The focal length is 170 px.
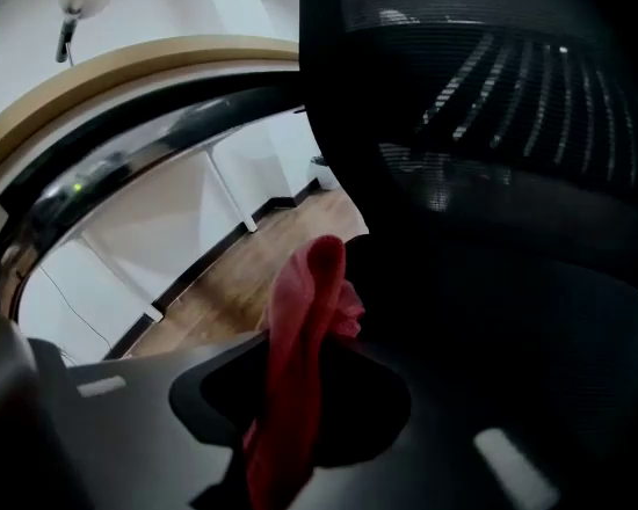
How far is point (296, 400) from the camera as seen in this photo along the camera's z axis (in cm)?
8.0

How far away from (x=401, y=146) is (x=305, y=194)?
4.766 ft

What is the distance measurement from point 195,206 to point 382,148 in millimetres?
1167

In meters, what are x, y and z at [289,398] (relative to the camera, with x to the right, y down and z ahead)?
(-0.014, 0.079, 0.080)

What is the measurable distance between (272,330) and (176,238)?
3.801 feet

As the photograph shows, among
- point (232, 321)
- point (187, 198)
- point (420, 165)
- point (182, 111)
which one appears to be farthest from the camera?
point (187, 198)

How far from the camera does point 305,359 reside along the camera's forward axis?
8.6 centimetres

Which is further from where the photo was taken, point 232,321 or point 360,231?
point 360,231

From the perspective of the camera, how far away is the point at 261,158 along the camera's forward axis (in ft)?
3.827

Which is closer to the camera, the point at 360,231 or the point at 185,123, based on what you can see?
the point at 185,123

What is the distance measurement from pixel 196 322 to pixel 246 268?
1.368 ft

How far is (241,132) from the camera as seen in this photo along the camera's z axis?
3.316ft

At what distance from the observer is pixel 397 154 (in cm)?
13.2

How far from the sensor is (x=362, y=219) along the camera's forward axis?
3.605ft

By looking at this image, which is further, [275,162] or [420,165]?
[275,162]

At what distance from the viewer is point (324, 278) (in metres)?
0.103

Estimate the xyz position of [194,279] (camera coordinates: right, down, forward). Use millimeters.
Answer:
(-845, 182, 1017)

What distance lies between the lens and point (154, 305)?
0.813 meters

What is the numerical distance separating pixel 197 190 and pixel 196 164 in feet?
0.558

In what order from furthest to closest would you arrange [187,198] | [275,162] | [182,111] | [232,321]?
[275,162]
[187,198]
[232,321]
[182,111]

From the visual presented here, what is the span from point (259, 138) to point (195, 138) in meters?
1.277

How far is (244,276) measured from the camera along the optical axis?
94.0 centimetres

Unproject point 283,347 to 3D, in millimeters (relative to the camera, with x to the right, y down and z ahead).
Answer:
(-18, 49, 85)
